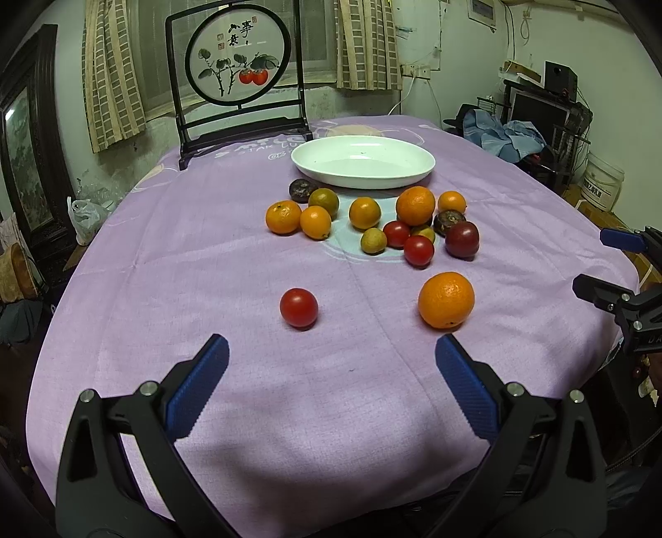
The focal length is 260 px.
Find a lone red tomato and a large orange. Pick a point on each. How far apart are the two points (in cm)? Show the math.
Lone red tomato: at (299, 308), depth ~ 18.3 cm
Large orange: at (446, 299), depth ~ 16.5 cm
Offset across the image ~ 10.4 cm
Depth offset = 18.3 - 16.5 = 1.8 cm
Distance = sqrt(offset across the image**2 + depth offset**2) = sqrt(10.4**2 + 1.8**2) = 10.6 cm
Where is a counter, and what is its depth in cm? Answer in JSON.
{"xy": [124, 269], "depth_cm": 25.2}
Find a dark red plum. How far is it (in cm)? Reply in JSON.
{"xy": [462, 239], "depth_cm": 23.2}
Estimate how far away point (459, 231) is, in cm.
23.6
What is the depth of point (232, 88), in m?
0.515
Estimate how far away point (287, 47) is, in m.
0.441
